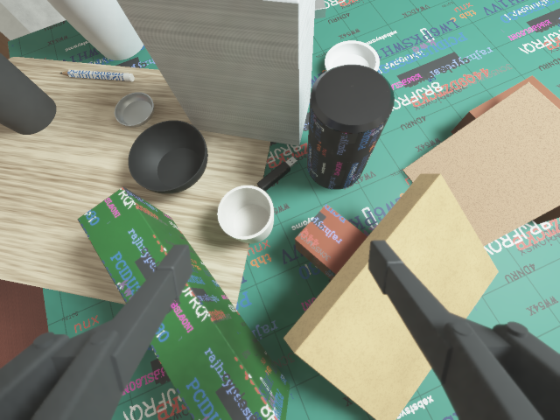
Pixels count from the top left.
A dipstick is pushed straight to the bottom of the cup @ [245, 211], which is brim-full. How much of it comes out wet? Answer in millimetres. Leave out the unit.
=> 40
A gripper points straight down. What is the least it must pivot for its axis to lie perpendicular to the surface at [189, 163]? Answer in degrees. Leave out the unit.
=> 0
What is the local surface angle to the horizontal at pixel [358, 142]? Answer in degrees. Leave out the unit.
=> 90
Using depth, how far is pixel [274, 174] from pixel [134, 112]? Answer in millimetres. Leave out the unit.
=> 215
